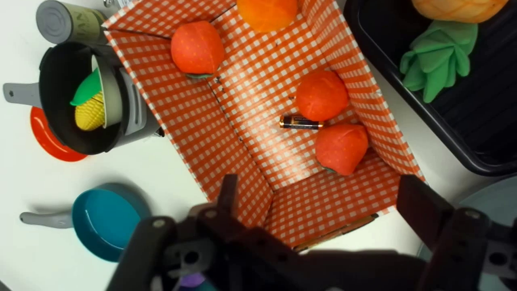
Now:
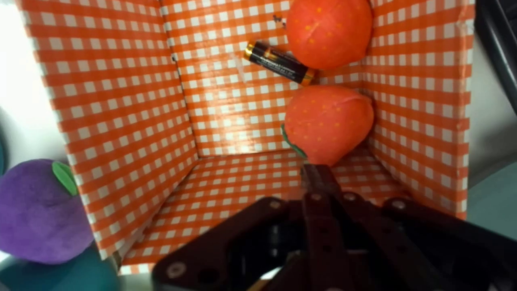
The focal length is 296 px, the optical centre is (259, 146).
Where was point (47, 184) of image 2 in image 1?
hidden
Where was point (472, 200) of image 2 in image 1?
hidden
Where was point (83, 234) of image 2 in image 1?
hidden
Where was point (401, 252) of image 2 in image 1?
on the gripper
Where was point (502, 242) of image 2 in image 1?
on the gripper
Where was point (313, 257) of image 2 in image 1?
on the gripper
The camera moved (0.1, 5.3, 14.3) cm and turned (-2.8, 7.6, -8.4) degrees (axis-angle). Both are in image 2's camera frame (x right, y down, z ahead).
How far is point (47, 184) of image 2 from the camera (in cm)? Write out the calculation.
Same point in image 1: hidden, so can't triangulate
Depth ≈ 22.1 cm
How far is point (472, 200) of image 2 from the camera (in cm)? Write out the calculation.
Same point in image 1: hidden, so can't triangulate
Depth ≈ 23.0 cm
